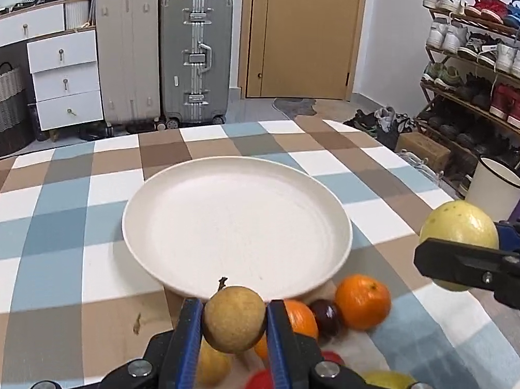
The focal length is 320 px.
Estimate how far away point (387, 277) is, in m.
0.330
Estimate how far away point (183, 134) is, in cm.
59.2
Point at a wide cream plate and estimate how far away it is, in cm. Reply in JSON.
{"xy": [261, 224], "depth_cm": 37.8}
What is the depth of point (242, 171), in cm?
44.8
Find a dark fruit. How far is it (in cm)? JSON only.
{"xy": [326, 313], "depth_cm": 25.6}
